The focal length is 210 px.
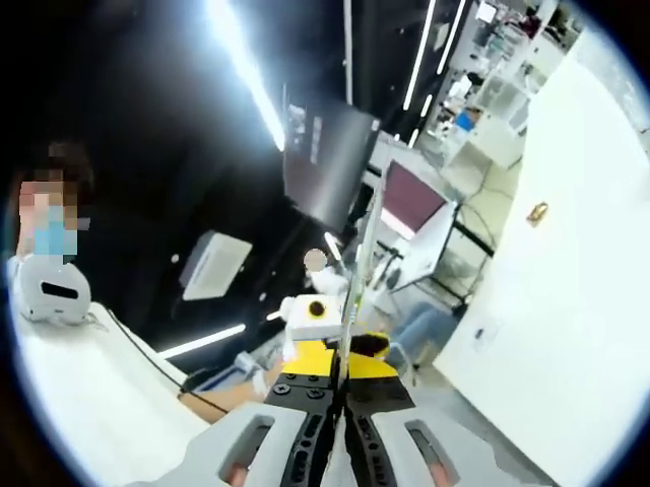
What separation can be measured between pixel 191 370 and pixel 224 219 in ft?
12.167

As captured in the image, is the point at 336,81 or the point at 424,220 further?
the point at 336,81

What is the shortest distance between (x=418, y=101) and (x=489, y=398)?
6154mm

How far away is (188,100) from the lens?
1142mm

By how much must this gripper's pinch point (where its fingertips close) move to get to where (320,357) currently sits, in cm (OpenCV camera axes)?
(-2.0, -0.6, -3.4)

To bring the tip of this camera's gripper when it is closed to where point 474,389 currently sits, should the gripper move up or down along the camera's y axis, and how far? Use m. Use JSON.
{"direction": "down", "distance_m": 0.160}

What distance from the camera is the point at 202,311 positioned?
297.9 cm

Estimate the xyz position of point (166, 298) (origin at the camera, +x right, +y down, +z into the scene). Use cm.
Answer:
(-231.3, 60.1, 214.3)

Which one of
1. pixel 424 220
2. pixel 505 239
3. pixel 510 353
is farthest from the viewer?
pixel 424 220

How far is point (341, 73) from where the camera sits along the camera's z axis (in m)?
2.342

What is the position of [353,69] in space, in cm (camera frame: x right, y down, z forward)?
(23.1, -287.0, 242.0)

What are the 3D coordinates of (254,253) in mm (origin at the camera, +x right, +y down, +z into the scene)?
(-1406, -13, 3388)

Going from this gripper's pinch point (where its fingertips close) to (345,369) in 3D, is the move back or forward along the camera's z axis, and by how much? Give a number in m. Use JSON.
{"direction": "back", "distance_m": 0.044}

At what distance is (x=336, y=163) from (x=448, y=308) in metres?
1.475

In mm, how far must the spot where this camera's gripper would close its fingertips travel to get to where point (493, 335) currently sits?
318

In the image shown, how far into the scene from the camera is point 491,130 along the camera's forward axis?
1741 mm

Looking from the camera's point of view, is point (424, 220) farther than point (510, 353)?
Yes

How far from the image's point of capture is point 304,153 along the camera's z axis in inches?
28.87

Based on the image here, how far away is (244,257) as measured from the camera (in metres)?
2.738

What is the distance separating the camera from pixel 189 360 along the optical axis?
10.610ft

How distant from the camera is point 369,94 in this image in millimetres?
3208

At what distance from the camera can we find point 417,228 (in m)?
0.783

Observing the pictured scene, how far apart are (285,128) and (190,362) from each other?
477.9 centimetres

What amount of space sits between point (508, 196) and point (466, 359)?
7.884 ft

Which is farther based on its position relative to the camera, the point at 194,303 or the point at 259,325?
the point at 259,325

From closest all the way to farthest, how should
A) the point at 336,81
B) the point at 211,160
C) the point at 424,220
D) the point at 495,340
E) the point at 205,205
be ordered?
1. the point at 495,340
2. the point at 424,220
3. the point at 211,160
4. the point at 205,205
5. the point at 336,81

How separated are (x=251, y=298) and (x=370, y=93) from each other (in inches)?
183.77
